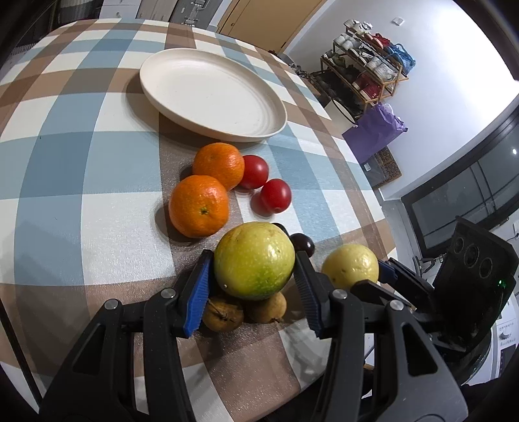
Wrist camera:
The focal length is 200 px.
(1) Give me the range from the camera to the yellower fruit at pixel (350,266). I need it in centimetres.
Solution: That's 12.4cm.
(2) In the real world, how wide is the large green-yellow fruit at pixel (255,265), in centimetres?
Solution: Roughly 4.5cm.
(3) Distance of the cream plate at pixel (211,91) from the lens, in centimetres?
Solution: 22.9cm from the camera.
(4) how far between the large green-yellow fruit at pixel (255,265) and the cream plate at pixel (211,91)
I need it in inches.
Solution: Around 9.0in, point to point.
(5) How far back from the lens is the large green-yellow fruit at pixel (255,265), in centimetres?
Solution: 9.6cm or so.
